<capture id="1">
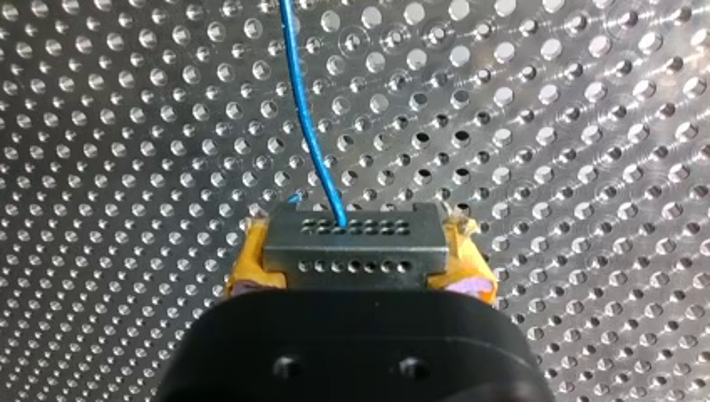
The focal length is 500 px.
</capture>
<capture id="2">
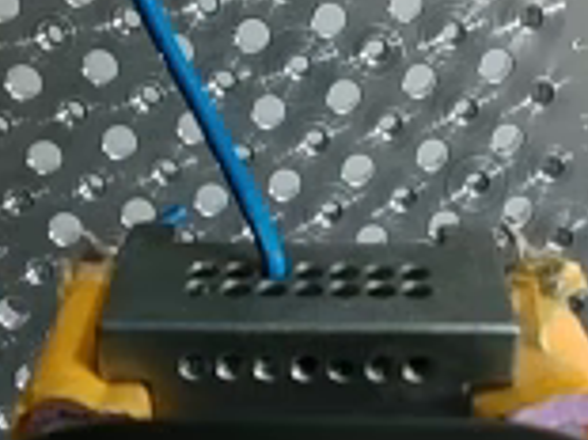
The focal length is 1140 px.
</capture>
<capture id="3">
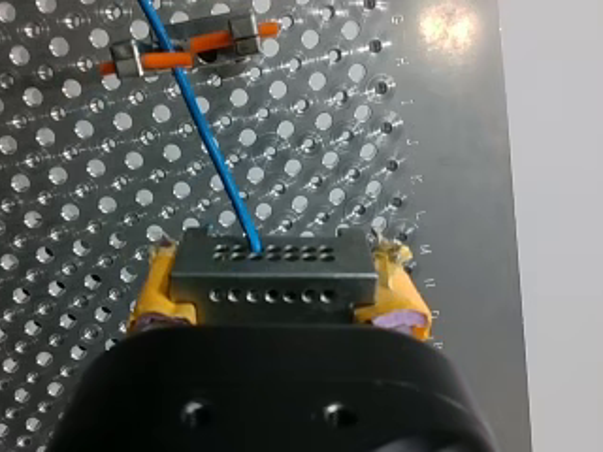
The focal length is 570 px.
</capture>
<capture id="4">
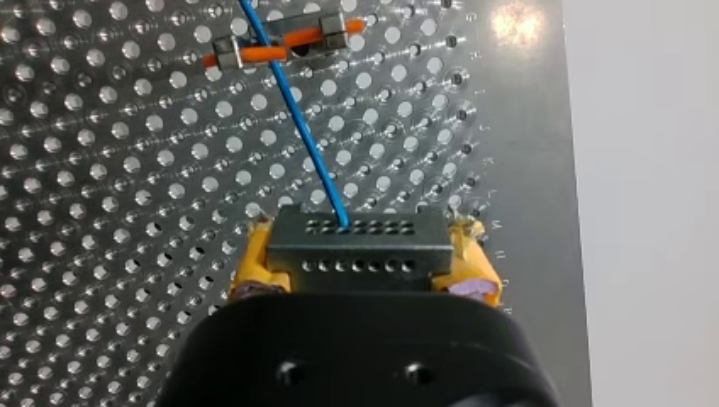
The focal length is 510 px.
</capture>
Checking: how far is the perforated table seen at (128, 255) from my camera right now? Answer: 31.4 cm.
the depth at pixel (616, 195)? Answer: 34.4 cm.
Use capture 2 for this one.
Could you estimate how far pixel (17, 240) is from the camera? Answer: 31.5 cm.
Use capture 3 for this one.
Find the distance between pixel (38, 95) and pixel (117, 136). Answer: 4.2 cm.
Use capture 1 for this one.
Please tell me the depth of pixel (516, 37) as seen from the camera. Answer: 22.6 cm.
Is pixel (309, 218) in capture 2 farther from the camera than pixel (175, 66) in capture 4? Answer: Yep.
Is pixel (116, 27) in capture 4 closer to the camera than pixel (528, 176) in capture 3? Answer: Yep.
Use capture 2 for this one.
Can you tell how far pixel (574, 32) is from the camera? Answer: 31.8 cm.
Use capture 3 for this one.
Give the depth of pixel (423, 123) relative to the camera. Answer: 32.1 cm.
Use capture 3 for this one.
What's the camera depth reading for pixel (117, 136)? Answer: 29.4 cm.
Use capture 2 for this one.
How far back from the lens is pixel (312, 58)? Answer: 32.0 cm.
